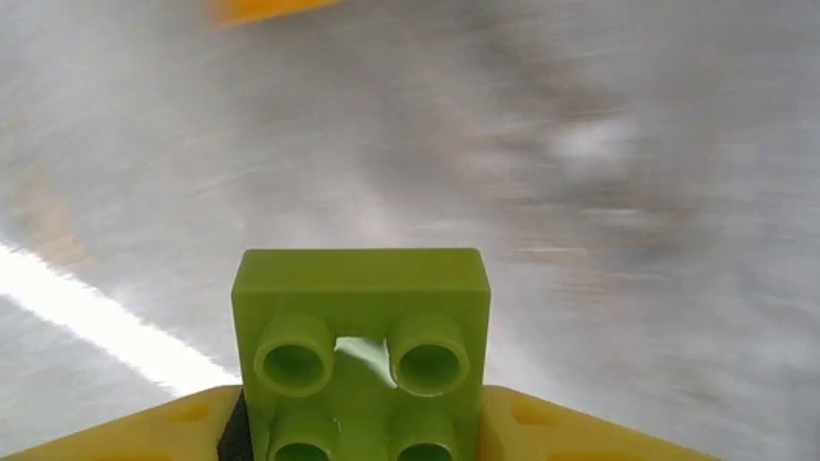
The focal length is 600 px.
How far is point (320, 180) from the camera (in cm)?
18.1
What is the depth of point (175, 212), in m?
0.174
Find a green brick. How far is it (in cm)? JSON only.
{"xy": [362, 341], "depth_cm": 7.9}
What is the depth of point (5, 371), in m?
0.174
